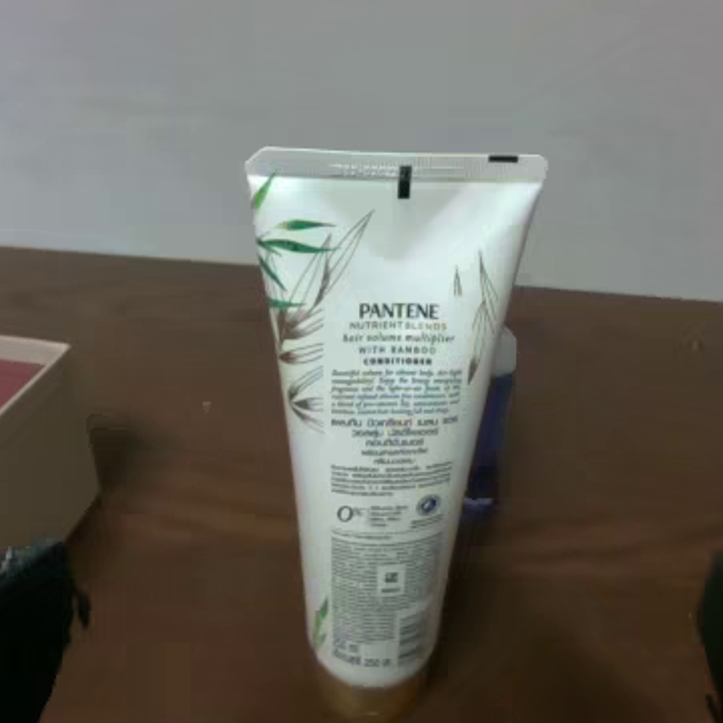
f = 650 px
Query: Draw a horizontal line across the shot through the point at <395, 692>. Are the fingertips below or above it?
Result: In the shot, the fingertips are above the point at <395, 692>.
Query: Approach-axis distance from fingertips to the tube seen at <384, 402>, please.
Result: 0.090 m from the fingertips.
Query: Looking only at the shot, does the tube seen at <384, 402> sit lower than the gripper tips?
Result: No.
